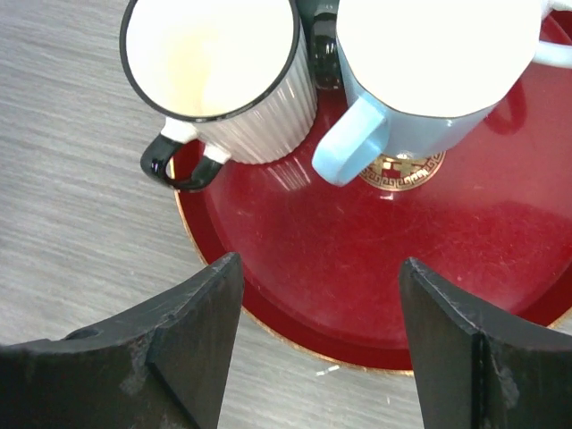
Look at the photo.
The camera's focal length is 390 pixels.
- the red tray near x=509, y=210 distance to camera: 26.0 cm
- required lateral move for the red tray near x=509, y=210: right
